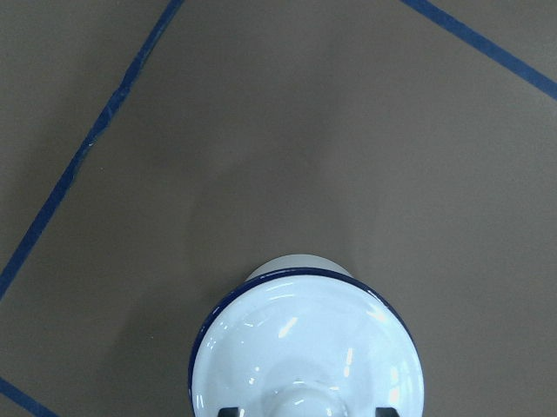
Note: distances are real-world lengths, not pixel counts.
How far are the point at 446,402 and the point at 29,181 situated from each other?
336 mm

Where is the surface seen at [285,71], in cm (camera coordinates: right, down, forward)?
(0.5, -9.7, 28.2)

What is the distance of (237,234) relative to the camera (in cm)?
28.6

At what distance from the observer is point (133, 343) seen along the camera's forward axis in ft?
0.95

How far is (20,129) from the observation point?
0.29 m

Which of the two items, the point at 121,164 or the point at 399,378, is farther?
the point at 121,164

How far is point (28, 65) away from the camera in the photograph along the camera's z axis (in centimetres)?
28.9

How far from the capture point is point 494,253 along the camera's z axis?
280mm

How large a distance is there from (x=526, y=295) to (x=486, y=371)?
0.196 ft

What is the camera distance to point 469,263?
0.921 feet

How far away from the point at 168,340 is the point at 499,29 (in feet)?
1.04

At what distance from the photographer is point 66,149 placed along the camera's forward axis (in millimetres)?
288

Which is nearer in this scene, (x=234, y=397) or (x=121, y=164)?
(x=234, y=397)

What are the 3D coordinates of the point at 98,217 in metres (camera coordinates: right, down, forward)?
(-0.128, 0.005, 0.288)

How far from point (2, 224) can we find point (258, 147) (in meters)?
0.19

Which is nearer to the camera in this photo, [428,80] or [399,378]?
[399,378]

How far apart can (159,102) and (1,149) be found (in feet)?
0.39

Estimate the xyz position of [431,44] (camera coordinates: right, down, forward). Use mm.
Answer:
(105, -115, 278)

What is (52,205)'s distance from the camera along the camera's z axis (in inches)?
11.39

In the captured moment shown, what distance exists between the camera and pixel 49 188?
289 mm
